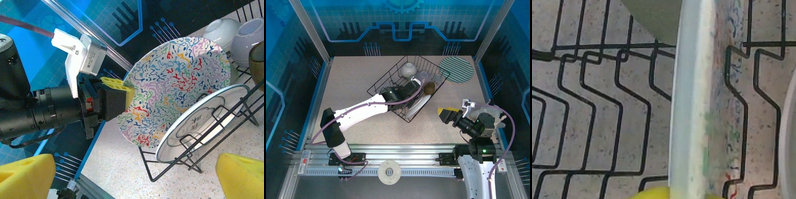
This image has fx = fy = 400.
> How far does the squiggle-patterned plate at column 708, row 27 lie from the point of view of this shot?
It's 66 millimeters away.
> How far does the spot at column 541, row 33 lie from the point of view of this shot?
It's 400 millimeters away.
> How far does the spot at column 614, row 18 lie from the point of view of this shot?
It's 370 millimeters away.
